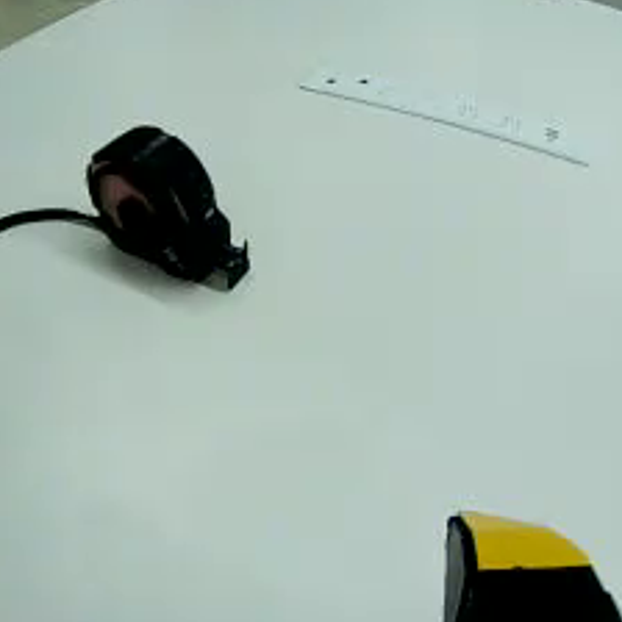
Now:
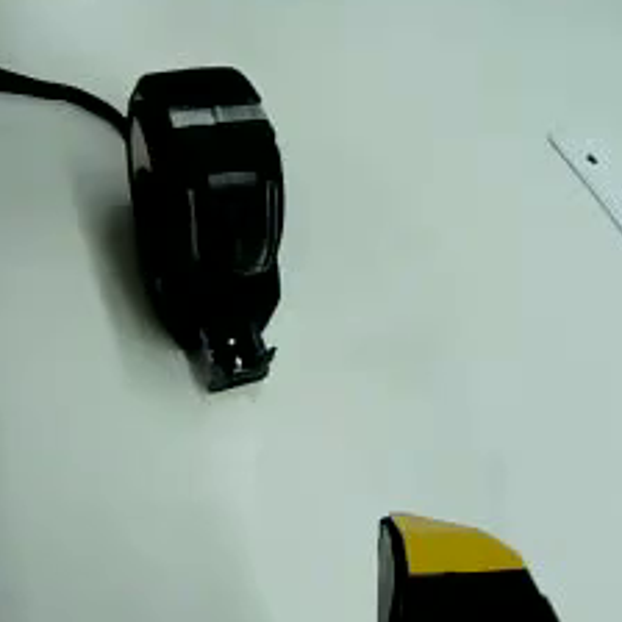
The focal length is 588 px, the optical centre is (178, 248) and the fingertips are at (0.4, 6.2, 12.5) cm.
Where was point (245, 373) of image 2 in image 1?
[240, 265]
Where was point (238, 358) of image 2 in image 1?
[231, 262]
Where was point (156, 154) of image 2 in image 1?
[135, 183]
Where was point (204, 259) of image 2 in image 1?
[191, 220]
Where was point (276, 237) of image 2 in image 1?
[210, 197]
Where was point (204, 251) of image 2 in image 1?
[189, 215]
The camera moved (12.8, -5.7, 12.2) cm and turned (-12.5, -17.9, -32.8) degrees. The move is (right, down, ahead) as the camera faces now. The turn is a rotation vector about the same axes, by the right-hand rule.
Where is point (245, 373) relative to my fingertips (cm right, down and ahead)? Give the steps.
Match in image 1: (240, 265)
Lens distortion: small
With the camera's turn undone = (240, 265) rotated by (12.5, 17.9, 32.8) degrees = (447, 227)
Parallax in x = 447 − 245 = 202 px
Pixels from centre = 447 − 178 = 269 px
Depth = (focal length × move right − pixels from centre × move ahead) / parallax = (588 × 12.8 − 269 × 12.2) / 202 = (7526.4 − 3281.8) / 202 = 4244.6 / 202 = 21.0 cm
Right of the camera = (x − centre x) × depth / focal length = (245 − 178) × 21.0 / 588 = 2.4 cm
Down from the camera = (y − centre y) × depth / focal length = (373 − 248) × 21.0 / 588 = 4.5 cm
From the fingertips = (right, down, depth) − fingertips = (2.4, 4.5, 21.0) − (0.4, 6.2, 12.5) = (2.0, -1.7, 8.5) cm
Between the fingers? no
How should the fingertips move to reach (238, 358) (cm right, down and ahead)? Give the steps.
Match in image 1: (231, 262)
Lens distortion: small
With the camera's turn undone = (231, 262) rotated by (12.5, 17.9, 32.8) degrees = (440, 219)
Parallax in x = 440 − 238 = 202 px
Pixels from centre = 440 − 178 = 262 px
Depth = (focal length × move right − pixels from centre × move ahead) / parallax = (588 × 12.8 − 262 × 12.2) / 202 = (7526.4 − 3196.4) / 202 = 4330 / 202 = 21.4 cm
Right of the camera = (x − centre x) × depth / focal length = (238 − 178) × 21.4 / 588 = 2.2 cm
Down from the camera = (y − centre y) × depth / focal length = (358 − 248) × 21.4 / 588 = 4.0 cm
From the fingertips = (right, down, depth) − fingertips = (2.2, 4.0, 21.4) − (0.4, 6.2, 12.5) = (1.8, -2.2, 8.9) cm
Between the fingers? no
